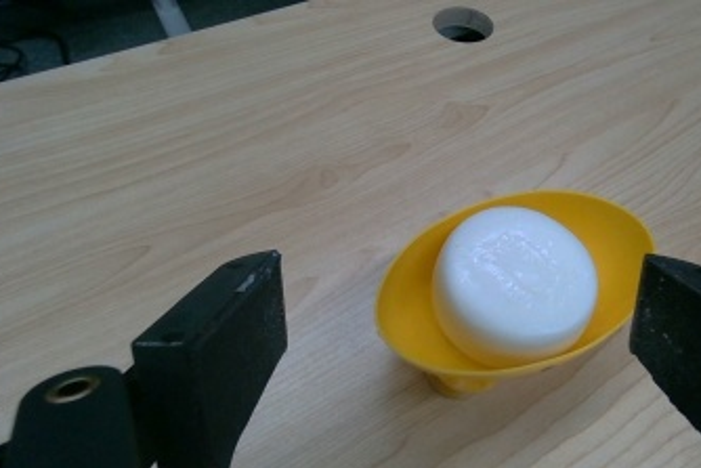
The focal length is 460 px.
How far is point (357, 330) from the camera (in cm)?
22.7
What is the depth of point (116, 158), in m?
0.28
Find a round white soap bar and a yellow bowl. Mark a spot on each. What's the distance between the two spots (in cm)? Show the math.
Round white soap bar: at (513, 282), depth: about 17.5 cm
Yellow bowl: at (609, 229), depth: about 21.0 cm
Gap in the image plane: about 5.7 cm
Depth gap = 21.0 - 17.5 = 3.5 cm
Straight-line distance = sqrt(gap in the image plane^2 + depth gap^2) = sqrt(5.7^2 + 3.5^2) = 6.7 cm
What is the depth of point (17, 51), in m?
1.25
